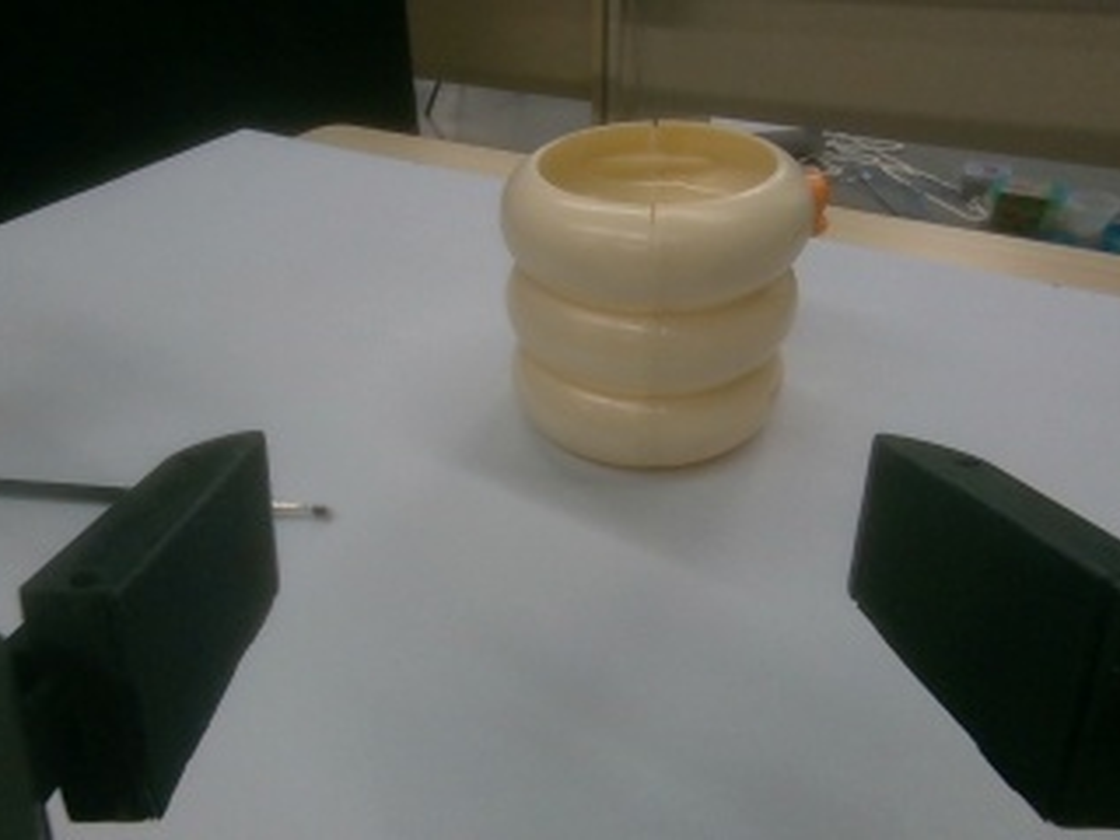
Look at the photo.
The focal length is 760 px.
required jaw opening for the holder ... 9.7cm
deeper of the holder and the stick ... the stick
3D dist the holder seen at (652, 292) to the stick seen at (54, 488) ... 24.0cm
